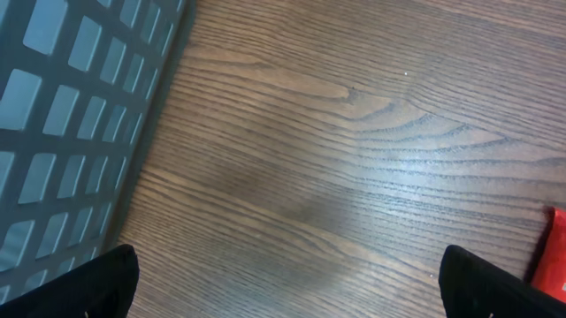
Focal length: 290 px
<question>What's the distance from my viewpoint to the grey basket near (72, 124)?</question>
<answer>0.154 m</answer>
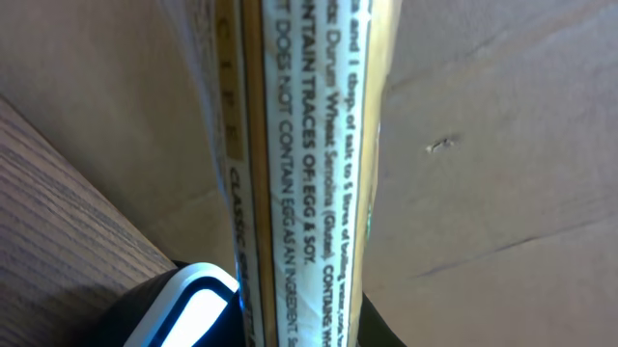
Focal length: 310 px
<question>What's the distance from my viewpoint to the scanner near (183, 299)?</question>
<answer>0.147 m</answer>
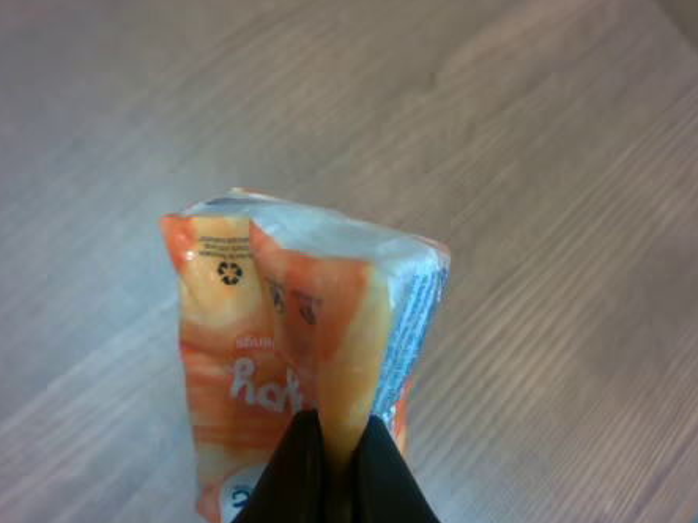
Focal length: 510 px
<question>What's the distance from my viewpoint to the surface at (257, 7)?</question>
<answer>0.395 m</answer>
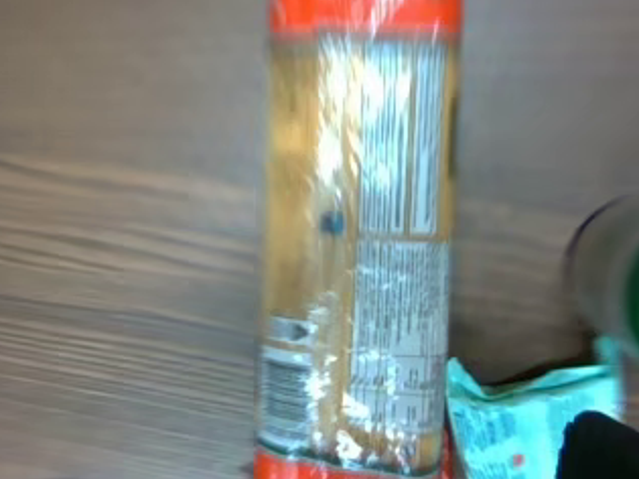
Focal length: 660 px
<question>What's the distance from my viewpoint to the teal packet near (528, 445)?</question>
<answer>0.297 m</answer>
